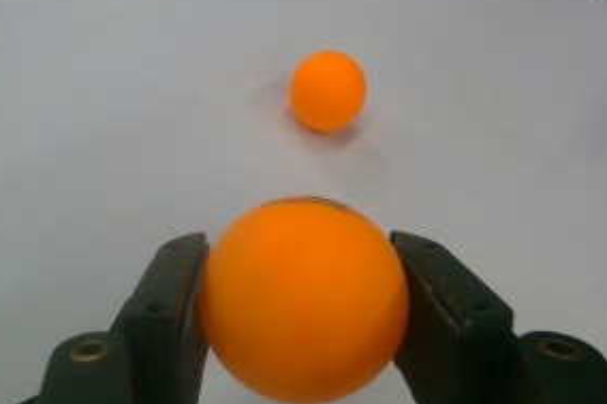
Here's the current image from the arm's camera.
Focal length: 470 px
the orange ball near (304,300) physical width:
37mm
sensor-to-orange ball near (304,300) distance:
72mm
